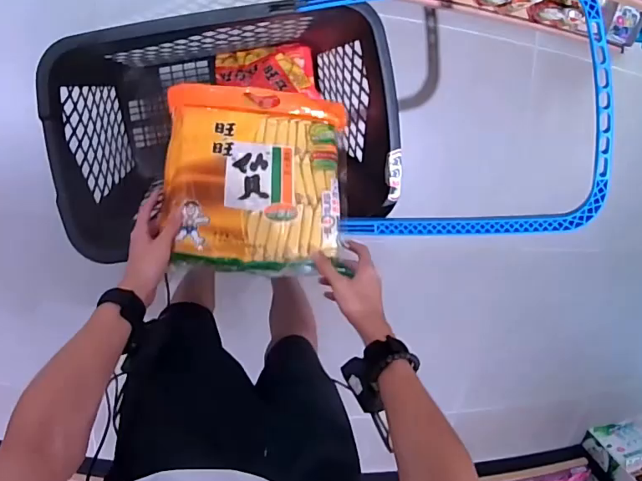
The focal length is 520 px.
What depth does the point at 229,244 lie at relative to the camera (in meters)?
0.660

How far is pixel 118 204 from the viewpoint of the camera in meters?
0.970

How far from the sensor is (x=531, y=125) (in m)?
1.235

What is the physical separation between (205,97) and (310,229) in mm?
260

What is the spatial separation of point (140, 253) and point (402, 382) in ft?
1.082

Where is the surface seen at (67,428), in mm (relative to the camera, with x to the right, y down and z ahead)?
(-190, 152, 344)

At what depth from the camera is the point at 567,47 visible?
1191 mm

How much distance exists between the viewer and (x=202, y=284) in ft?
3.270

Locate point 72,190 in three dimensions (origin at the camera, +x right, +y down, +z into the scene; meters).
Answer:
(-0.415, -0.075, 0.788)

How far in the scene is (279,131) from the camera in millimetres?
754

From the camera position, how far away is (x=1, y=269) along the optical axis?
1302 millimetres

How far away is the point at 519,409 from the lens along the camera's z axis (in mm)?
1720

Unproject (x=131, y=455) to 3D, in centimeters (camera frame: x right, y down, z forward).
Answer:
(-21.2, 25.6, 53.2)

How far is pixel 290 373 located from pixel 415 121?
0.788 m

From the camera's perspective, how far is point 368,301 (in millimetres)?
602
